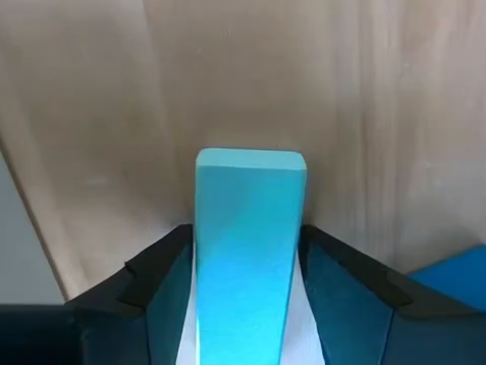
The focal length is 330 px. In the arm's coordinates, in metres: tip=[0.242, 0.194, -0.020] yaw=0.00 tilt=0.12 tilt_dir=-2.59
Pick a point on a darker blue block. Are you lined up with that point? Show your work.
Darker blue block: at (464, 281)
Going straight down, the gripper lands at: (252, 242)
Error right in the picture ~ 0.064 m
Error up in the picture ~ -0.005 m
Picture right, in the arm's axes = (cos(yaw), sin(yaw)) = (cos(0.00), sin(0.00)) = (1.000, 0.000)
Picture up, in the arm's axes = (-sin(yaw), cos(yaw)) = (0.000, 1.000)
Move = error right * picture right + error up * picture up = 0.064 * (1.000, 0.000) + (-0.005) * (0.000, 1.000) = (0.064, -0.005) m
Target = tip + move = (0.242, 0.194) + (0.064, -0.005) = (0.306, 0.189) m
Length of the move = sqrt(0.064**2 + (-0.005)**2) = 0.064 m
Lined up (within 0.02 m)? 0.064 >= 0.02, so no
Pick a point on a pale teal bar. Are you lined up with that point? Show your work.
Pale teal bar: at (249, 252)
Going straight down, the gripper lands at: (252, 242)
Error right in the picture ~ -0.001 m
Error up in the picture ~ 0.005 m (measured parallel to the ground, though from here the point appears below the landing spot)
Picture right, in the arm's axes = (cos(yaw), sin(yaw)) = (cos(0.00), sin(0.00)) = (1.000, 0.000)
Picture up, in the arm's axes = (-sin(yaw), cos(yaw)) = (0.000, 1.000)
Move = error right * picture right + error up * picture up = -0.001 * (1.000, 0.000) + 0.005 * (0.000, 1.000) = (-0.001, 0.005) m
Target = tip + move = (0.242, 0.194) + (-0.001, 0.005) = (0.241, 0.199) m
Length of the move = sqrt((-0.001)**2 + 0.005**2) = 0.005 m
Lined up (within 0.02 m)? 0.005 < 0.02, so yes
